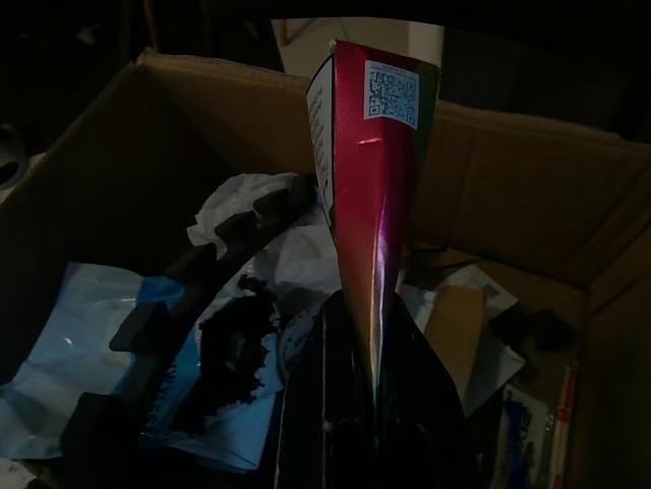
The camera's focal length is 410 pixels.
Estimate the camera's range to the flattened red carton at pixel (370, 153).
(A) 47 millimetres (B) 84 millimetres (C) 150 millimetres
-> (B) 84 millimetres
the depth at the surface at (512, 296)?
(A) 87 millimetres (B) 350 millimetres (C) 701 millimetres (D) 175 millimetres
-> (B) 350 millimetres
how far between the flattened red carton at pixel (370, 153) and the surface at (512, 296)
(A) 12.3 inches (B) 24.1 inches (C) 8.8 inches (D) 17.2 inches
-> (A) 12.3 inches
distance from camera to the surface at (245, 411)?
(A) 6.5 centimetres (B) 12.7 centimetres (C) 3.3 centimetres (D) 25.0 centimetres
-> (D) 25.0 centimetres
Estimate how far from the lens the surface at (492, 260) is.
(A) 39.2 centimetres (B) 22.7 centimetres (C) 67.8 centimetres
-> (A) 39.2 centimetres
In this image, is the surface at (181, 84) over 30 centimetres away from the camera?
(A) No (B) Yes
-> (B) Yes
